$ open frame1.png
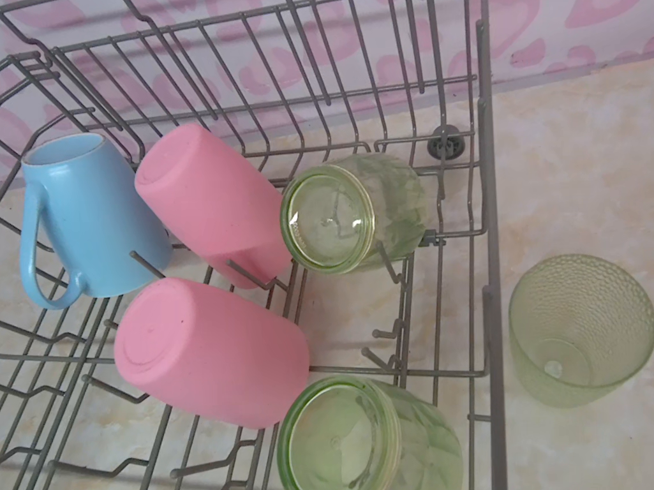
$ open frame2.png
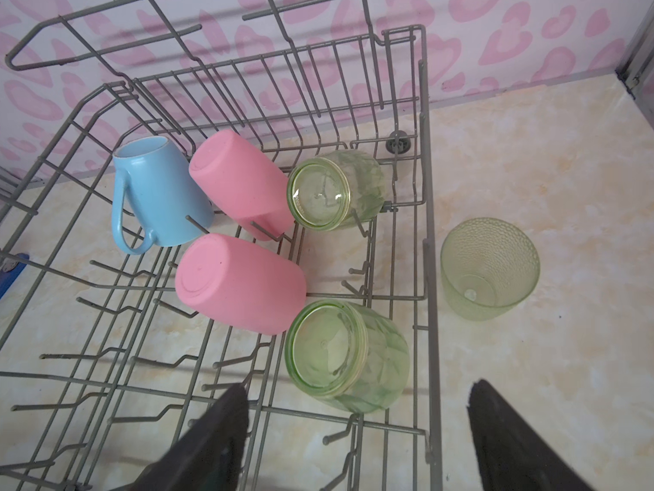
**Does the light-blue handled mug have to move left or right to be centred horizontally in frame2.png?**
Right

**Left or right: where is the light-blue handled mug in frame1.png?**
Left

